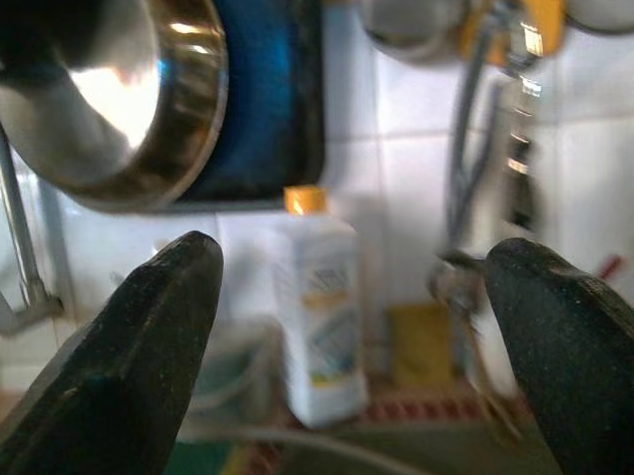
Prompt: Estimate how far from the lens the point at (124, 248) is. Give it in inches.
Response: 18.9 inches or so.

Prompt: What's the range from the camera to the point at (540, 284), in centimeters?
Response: 7.6 centimeters from the camera.

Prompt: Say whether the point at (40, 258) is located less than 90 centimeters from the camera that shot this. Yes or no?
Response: Yes

